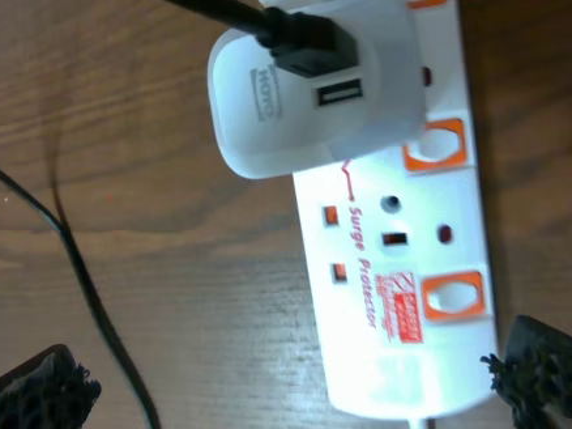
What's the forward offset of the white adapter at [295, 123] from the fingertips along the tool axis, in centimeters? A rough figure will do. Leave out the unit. 6
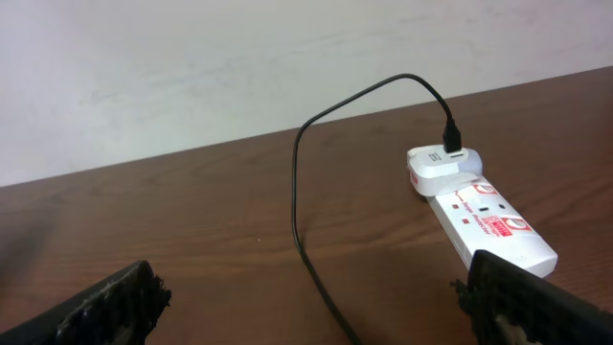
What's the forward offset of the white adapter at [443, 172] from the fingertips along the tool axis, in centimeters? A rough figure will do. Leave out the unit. 22
